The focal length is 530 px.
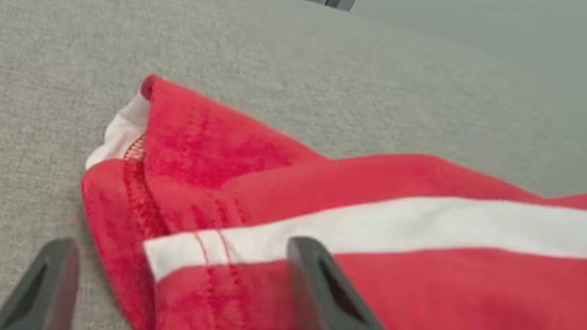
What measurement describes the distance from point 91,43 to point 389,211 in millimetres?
128

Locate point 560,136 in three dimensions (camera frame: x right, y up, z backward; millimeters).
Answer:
(139, 15, -309)

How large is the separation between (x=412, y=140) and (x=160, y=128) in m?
0.123

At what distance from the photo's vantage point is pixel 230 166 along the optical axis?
148 millimetres

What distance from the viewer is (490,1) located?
664 millimetres

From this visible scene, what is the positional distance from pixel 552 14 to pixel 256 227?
67.5 centimetres

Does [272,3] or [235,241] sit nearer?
[235,241]

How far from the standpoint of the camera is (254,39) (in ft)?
0.822

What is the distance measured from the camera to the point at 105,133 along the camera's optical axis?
0.152m

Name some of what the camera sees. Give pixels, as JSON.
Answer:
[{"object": "shorts", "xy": [475, 321]}]

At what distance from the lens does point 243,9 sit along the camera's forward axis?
0.920ft

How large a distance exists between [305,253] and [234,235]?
0.093 feet

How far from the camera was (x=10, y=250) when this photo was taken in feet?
0.386

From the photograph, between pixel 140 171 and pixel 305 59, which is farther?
pixel 305 59

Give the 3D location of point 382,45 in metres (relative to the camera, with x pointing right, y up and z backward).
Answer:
(0.048, 0.067, -0.313)

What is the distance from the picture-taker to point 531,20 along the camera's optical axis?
27.29 inches

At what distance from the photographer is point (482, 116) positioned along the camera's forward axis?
0.933ft

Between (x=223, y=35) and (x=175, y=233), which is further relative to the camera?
(x=223, y=35)
